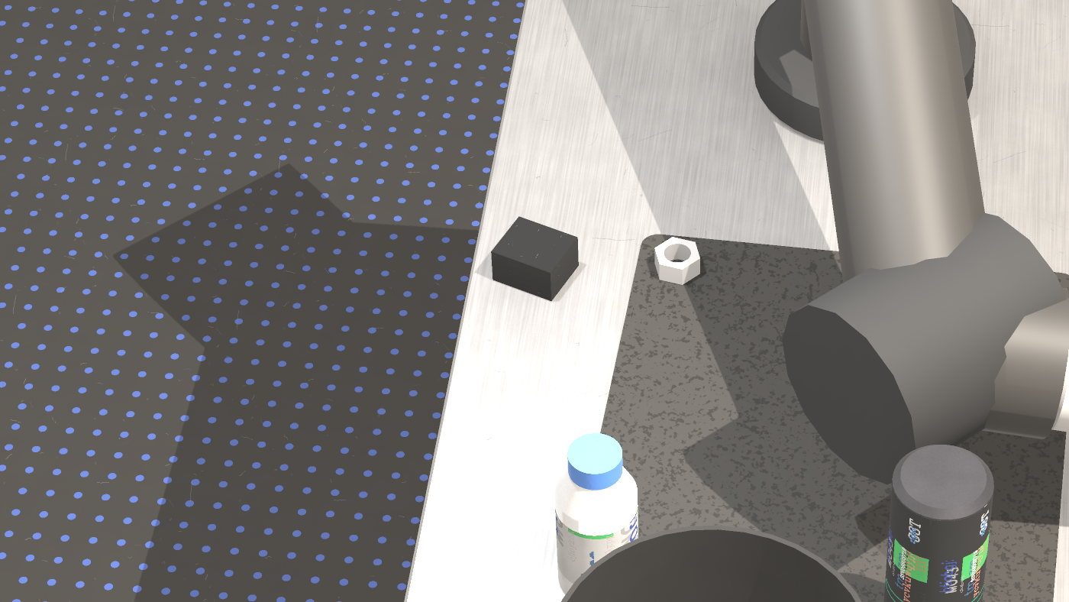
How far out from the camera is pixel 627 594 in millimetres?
1722

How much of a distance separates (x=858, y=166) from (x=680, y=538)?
23.1 cm

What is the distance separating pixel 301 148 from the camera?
3215mm

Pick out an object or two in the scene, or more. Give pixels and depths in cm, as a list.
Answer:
- nut (677, 252): 198.3 cm

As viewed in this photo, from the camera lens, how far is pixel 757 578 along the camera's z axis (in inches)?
67.88

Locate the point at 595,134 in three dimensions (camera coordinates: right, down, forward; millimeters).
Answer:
(39, -108, 2074)

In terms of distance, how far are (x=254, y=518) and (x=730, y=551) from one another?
3.959ft

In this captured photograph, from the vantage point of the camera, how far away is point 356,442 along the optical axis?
9.604 ft

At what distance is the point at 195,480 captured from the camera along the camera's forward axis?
290.1 centimetres

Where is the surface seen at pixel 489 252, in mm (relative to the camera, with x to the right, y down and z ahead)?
(-28, -30, 1999)

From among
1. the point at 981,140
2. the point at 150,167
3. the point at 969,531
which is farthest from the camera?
the point at 150,167

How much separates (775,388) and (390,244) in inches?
48.93

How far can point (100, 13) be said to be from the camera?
3.38 meters

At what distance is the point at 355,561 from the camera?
111.26 inches

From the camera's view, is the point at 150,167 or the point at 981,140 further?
the point at 150,167

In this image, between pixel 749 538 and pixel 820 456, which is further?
pixel 820 456

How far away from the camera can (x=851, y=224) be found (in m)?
1.76

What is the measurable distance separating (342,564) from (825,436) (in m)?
1.11
